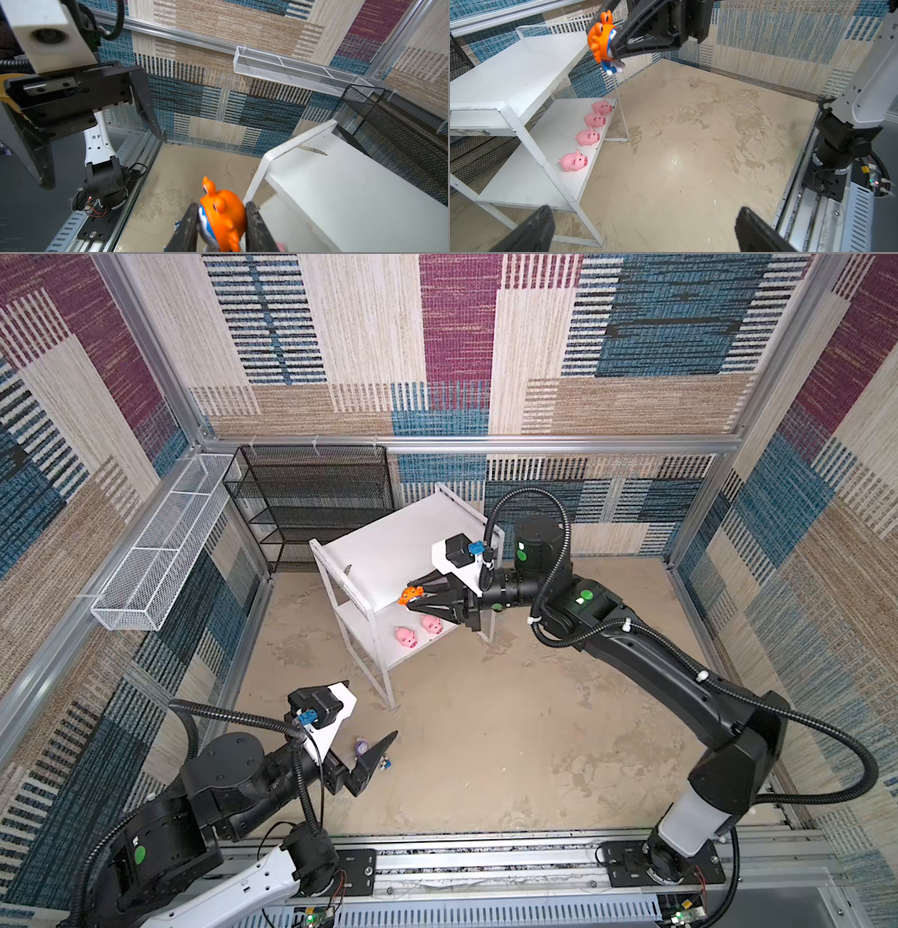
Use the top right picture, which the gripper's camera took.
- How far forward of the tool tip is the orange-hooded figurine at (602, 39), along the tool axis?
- 0.094 m.
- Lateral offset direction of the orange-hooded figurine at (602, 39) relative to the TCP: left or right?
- Left.
